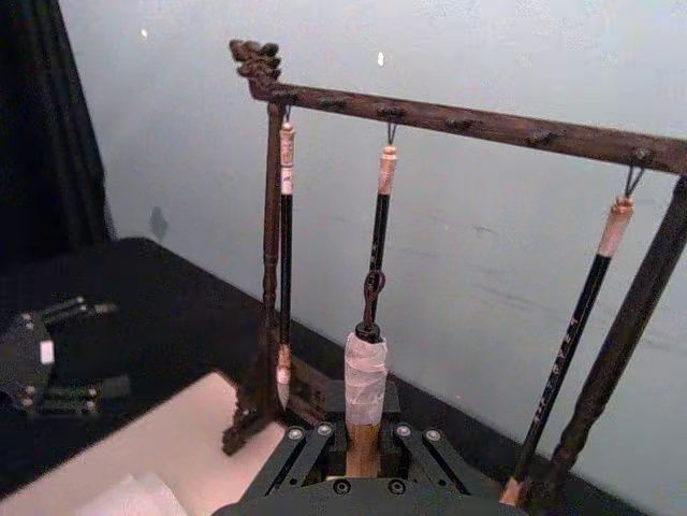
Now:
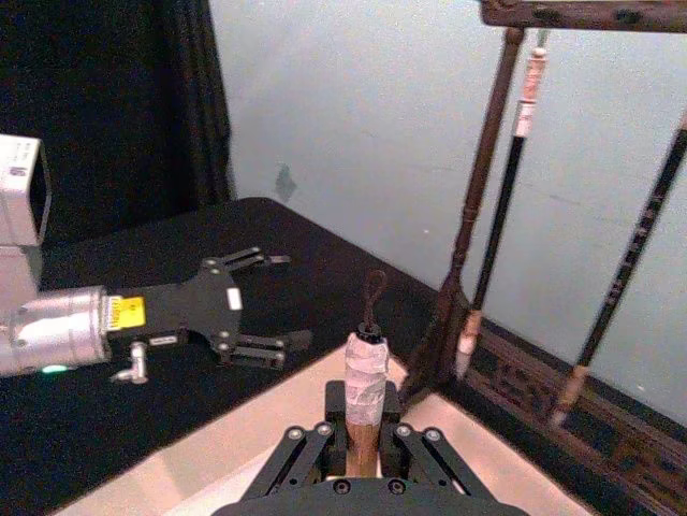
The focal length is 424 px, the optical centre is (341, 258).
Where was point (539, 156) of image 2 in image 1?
[358, 199]
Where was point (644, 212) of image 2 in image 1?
[371, 257]
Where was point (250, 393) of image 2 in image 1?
[88, 443]
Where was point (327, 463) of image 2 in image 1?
on the gripper
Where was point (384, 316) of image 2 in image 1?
[241, 351]
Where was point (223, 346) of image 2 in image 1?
[28, 402]
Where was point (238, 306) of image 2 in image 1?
[50, 359]
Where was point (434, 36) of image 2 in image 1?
hidden
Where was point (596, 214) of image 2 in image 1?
[405, 249]
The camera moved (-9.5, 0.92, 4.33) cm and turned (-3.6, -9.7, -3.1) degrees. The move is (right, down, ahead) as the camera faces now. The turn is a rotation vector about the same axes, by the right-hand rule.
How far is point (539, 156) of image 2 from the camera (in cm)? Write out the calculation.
Same point in image 1: (358, 199)
Lens distortion: small
With the camera's turn undone = (358, 199) rotated by (3.6, 9.7, 3.1) degrees = (436, 173)
Shift in x = 436 − 539 = -103 px
Pixels from centre = 436 − 341 = 95 px
Depth = (focal length × move right − pixels from centre × move ahead) / shift = (424 × (-9.5) − 95 × 4.33) / (-103) = (-4028 − 411.35) / (-103) = -4439.35 / (-103) = 43.1 cm
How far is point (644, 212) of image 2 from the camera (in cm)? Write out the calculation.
Same point in image 1: (371, 257)
Lens distortion: small
With the camera's turn undone = (371, 257) rotated by (3.6, 9.7, 3.1) degrees = (446, 234)
Shift in x = 446 − 644 = -198 px
Pixels from centre = 446 − 341 = 105 px
Depth = (focal length × move right − pixels from centre × move ahead) / shift = (424 × (-9.5) − 105 × 4.33) / (-198) = (-4028 − 454.65) / (-198) = -4482.65 / (-198) = 22.6 cm
